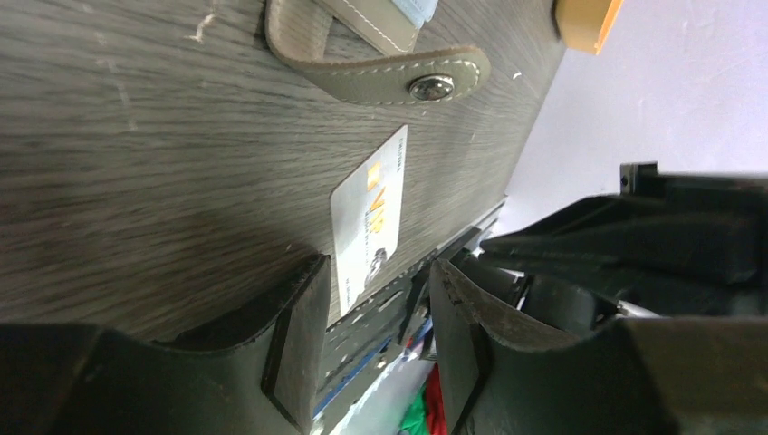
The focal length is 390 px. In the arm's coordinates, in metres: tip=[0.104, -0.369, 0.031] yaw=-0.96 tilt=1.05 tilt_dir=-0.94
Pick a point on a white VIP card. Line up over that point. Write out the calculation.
White VIP card: at (366, 198)
Where the gripper would land: (335, 246)
Offset right in the picture ≈ 0.022 m
Offset up in the picture ≈ 0.008 m
Picture right, in the arm's axes = (cos(yaw), sin(yaw)) = (cos(-0.96), sin(-0.96)) = (0.574, -0.819)
Picture up, in the arm's axes = (-sin(yaw), cos(yaw)) = (0.819, 0.574)
Move = offset right × picture right + offset up × picture up = 0.022 × (0.574, -0.819) + 0.008 × (0.819, 0.574) = (0.019, -0.013) m
New position = tip + move = (0.104, -0.369) + (0.019, -0.013) = (0.123, -0.382) m
Length of the move = √(0.019² + (-0.013)²) = 0.023 m
Lined up before moving (within 0.02 m)? 0.023 ≥ 0.02, so no
